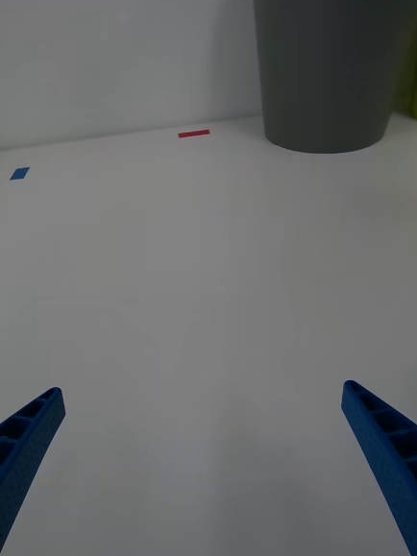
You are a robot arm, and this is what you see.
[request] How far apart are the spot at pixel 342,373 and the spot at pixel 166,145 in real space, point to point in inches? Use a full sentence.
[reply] The spot at pixel 166,145 lies at a distance from the spot at pixel 342,373 of about 16.3 inches.
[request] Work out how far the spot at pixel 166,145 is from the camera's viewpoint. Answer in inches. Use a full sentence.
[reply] In camera coordinates, the spot at pixel 166,145 has a depth of 20.7 inches.
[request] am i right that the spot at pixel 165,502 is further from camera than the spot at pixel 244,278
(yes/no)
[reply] No
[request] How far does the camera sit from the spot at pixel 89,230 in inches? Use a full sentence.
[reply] Judging by eye, the spot at pixel 89,230 is 14.4 inches from the camera.
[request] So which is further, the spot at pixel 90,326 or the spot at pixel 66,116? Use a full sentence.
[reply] Given the spot at pixel 90,326 and the spot at pixel 66,116, the farther one from the lens is the spot at pixel 66,116.
